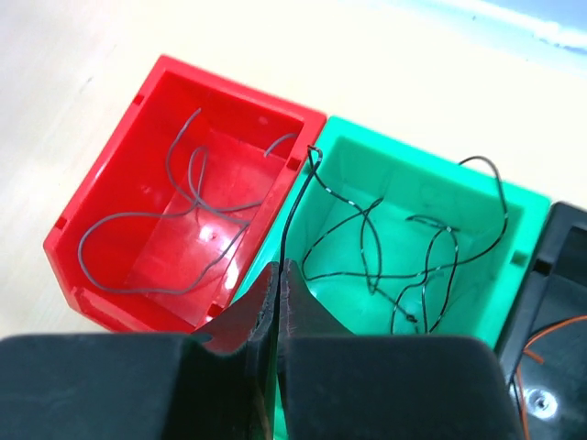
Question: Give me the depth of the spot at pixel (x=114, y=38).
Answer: 34.6 cm.

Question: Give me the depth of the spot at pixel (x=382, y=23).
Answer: 30.3 cm.

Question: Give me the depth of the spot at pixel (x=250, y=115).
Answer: 23.0 cm.

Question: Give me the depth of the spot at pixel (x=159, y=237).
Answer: 28.4 cm.

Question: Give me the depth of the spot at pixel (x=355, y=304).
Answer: 24.8 cm.

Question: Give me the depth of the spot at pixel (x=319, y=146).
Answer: 19.9 cm.

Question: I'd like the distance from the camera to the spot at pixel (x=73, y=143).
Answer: 32.4 cm.

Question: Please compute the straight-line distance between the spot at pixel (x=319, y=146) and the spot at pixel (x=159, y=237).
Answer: 15.7 cm.

